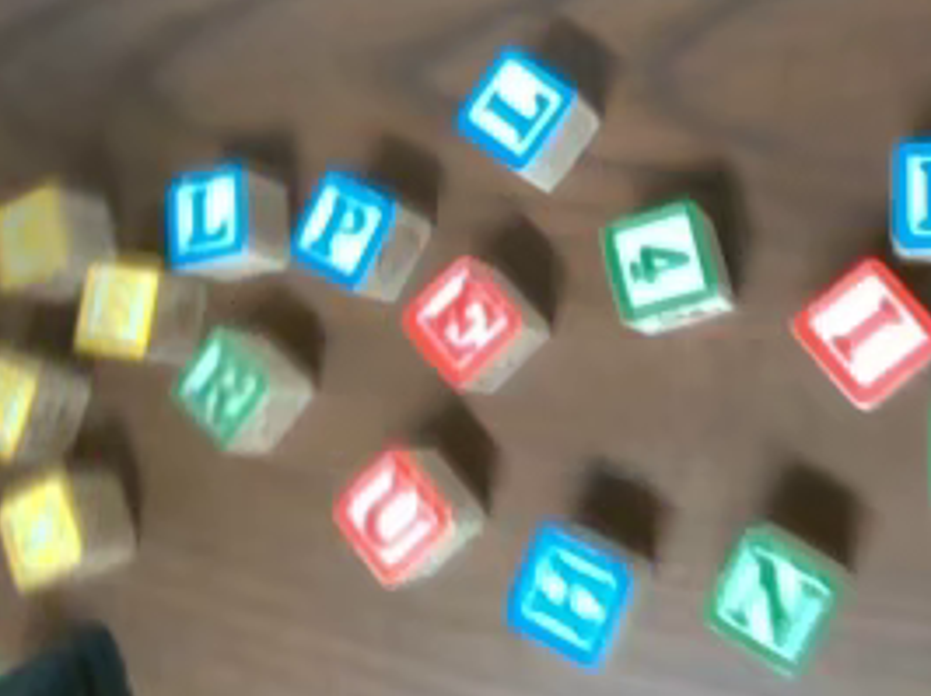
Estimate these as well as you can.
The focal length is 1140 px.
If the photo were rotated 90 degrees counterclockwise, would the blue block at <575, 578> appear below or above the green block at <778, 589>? Below.
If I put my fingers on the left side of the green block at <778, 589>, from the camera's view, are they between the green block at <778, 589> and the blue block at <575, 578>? Yes.
